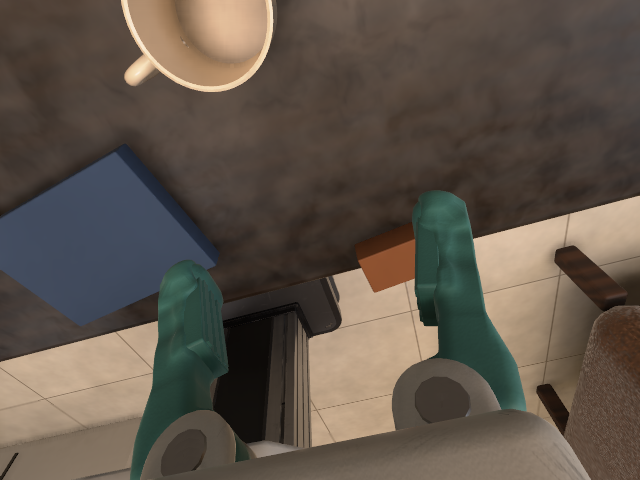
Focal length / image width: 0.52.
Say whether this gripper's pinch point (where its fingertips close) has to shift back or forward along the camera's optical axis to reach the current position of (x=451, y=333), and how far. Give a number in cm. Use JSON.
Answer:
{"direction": "back", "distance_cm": 5.1}

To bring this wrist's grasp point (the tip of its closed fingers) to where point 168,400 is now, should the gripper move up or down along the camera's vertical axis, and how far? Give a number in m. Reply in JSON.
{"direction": "down", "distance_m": 0.034}

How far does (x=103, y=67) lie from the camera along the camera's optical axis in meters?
0.306

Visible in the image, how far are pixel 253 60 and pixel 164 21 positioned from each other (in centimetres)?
6.9

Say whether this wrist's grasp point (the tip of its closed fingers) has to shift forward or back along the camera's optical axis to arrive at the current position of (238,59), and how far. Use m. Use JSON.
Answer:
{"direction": "forward", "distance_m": 0.179}

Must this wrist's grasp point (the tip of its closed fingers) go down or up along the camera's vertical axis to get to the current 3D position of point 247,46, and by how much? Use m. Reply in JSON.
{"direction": "up", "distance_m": 0.172}

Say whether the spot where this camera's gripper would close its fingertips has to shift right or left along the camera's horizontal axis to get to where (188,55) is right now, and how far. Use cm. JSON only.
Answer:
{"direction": "left", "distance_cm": 10.1}

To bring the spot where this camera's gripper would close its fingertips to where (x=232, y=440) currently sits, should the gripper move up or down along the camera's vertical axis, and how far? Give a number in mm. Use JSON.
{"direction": "down", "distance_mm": 36}

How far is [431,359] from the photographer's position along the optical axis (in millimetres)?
67

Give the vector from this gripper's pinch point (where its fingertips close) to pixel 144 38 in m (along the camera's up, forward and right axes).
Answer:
(0.134, 0.097, -0.110)

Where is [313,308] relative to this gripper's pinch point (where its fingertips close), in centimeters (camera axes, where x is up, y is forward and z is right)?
(-16.0, 69.1, -1.2)

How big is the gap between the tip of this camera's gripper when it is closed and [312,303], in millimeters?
697

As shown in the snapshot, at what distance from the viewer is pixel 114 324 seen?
0.493 metres

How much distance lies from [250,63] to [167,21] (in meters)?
0.069

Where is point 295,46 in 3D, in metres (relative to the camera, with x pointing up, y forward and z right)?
(0.173, 0.304, -0.022)

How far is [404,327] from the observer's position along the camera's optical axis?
49.09 inches

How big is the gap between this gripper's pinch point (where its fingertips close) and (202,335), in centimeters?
4.7

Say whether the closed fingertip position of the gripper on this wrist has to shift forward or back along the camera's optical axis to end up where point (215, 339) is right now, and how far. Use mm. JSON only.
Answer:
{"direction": "back", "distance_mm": 24}

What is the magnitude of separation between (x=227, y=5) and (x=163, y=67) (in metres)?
0.100

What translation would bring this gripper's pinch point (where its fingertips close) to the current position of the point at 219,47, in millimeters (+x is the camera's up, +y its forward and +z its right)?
(171, 173, -84)
